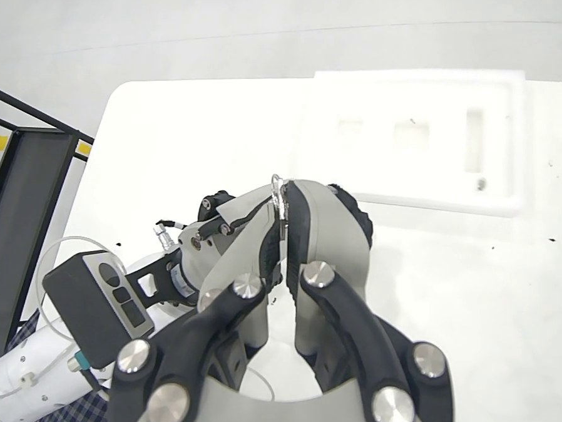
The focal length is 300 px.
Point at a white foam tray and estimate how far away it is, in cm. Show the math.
Location: (511, 146)
Edges: (301, 136), (522, 144)
Apparent span = √((522 - 301)² + (144 - 136)²) = 221 px
Physical span ≈ 31.7 cm
Distance from the camera = focal length · physical span / apparent span = 300 · 31.7 / 221 = 43.0 cm
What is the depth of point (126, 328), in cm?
18.1
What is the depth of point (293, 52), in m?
1.364
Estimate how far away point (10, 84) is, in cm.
198.8
